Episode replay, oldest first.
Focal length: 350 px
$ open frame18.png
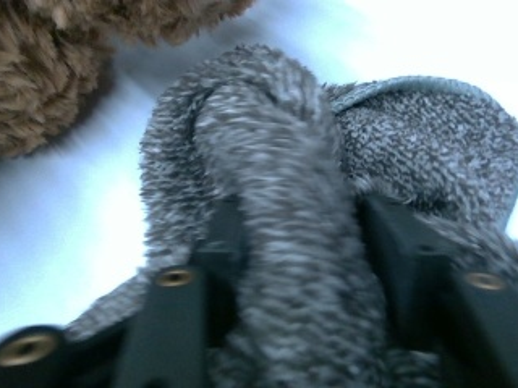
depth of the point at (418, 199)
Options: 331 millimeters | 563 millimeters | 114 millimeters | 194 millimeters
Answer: 114 millimeters
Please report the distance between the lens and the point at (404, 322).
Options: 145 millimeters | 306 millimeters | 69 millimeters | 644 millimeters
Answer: 69 millimeters
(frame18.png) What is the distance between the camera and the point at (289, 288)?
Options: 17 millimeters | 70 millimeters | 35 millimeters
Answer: 70 millimeters
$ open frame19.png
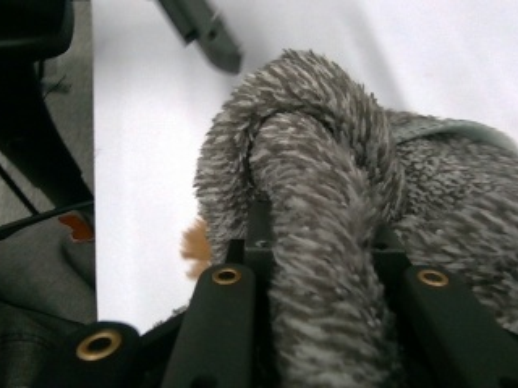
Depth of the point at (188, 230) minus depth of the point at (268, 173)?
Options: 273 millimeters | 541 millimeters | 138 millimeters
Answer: 138 millimeters
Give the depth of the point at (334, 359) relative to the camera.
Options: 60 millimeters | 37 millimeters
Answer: 60 millimeters
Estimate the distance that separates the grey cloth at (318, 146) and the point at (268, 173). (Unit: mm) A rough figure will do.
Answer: 14 millimeters
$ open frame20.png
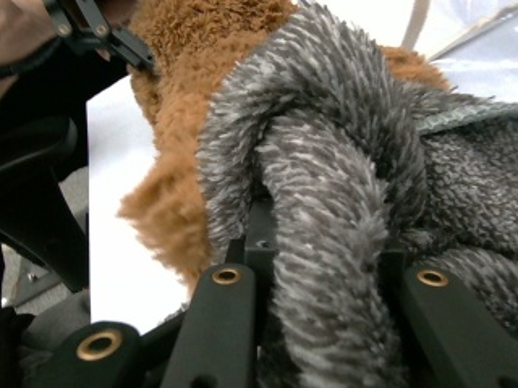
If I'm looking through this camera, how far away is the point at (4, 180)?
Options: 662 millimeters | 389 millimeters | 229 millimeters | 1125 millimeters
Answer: 389 millimeters
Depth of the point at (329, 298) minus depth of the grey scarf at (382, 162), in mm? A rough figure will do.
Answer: -22 millimeters
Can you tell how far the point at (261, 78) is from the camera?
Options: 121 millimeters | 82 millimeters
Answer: 82 millimeters
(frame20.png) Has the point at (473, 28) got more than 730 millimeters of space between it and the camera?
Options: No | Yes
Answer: No
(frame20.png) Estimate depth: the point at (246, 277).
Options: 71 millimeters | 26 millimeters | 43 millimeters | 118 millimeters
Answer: 71 millimeters
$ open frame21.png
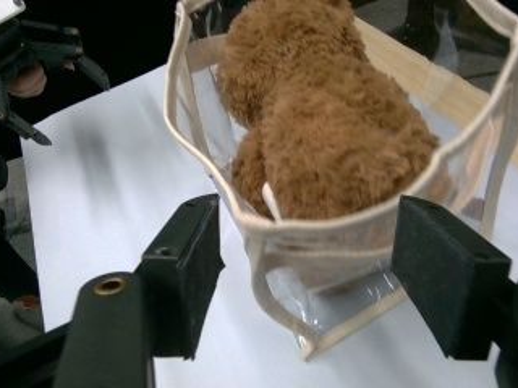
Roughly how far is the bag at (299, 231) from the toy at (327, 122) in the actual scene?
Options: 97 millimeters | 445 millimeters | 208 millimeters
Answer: 97 millimeters
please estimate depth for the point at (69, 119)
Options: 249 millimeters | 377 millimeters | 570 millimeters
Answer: 570 millimeters
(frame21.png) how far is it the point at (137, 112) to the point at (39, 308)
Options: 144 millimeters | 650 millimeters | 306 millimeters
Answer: 306 millimeters
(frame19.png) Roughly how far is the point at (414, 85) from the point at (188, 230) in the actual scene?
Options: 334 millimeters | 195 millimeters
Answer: 195 millimeters
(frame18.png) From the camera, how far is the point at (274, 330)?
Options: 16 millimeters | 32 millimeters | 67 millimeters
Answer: 67 millimeters
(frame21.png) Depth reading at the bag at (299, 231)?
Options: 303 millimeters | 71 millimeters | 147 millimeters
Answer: 147 millimeters
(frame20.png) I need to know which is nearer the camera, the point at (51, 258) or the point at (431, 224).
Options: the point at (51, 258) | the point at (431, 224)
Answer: the point at (431, 224)
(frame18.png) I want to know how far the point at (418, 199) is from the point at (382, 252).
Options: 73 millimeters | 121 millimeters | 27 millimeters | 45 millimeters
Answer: 45 millimeters
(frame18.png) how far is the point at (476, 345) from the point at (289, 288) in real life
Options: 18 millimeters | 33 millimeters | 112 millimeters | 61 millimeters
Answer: 33 millimeters
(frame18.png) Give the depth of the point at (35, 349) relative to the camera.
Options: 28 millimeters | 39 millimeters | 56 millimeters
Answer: 56 millimeters
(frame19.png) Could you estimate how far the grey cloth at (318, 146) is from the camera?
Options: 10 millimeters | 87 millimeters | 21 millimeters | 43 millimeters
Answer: 87 millimeters
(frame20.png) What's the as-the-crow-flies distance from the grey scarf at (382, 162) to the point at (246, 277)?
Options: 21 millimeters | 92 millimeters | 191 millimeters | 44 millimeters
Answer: 44 millimeters
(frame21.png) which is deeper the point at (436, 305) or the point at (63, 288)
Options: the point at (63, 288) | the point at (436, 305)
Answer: the point at (63, 288)
